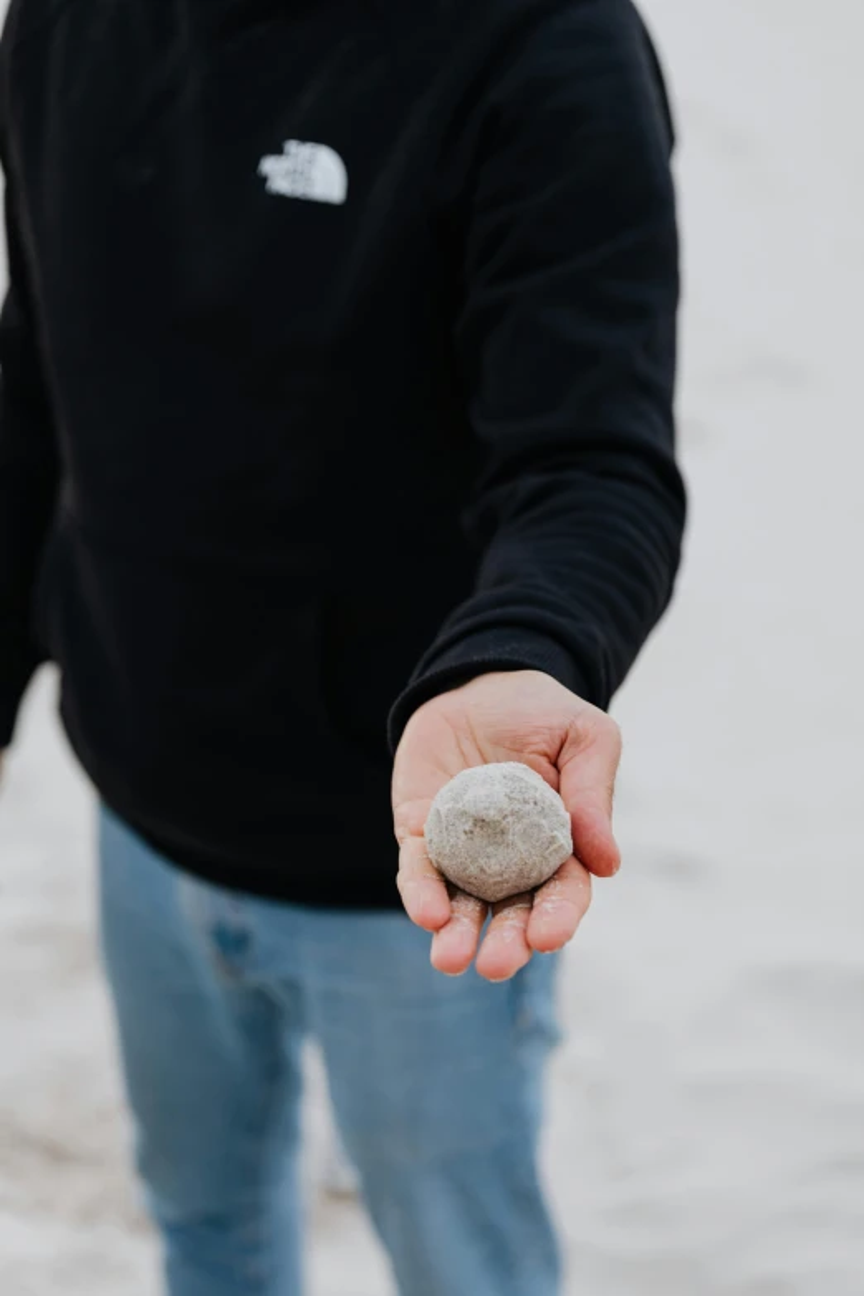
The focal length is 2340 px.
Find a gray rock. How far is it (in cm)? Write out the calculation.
Pixel: (499, 831)
Edges: (426, 833), (570, 828)
Apparent size = sqrt((570 - 426)**2 + (833 - 828)**2) = 144 px
Real size ~ 7.7 cm
Depth = focal length * real size / apparent size = 2340 * 7.7 / 144 = 125.1 cm
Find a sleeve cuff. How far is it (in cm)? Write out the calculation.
Pixel: (484, 664)
Edges: (398, 697), (563, 648)
Apparent size = sqrt((563 - 398)**2 + (697 - 648)**2) = 172 px
Real size ~ 9.3 cm
Depth = focal length * real size / apparent size = 2340 * 9.3 / 172 = 126.5 cm
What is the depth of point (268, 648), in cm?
151.9
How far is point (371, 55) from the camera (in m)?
1.442
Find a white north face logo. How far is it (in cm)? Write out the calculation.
Pixel: (305, 172)
Edges: (259, 164), (346, 181)
Apparent size = sqrt((346 - 259)**2 + (181 - 164)**2) = 89 px
Real size ~ 5.5 cm
Depth = focal length * real size / apparent size = 2340 * 5.5 / 89 = 144.6 cm
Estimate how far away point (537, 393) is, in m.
1.374
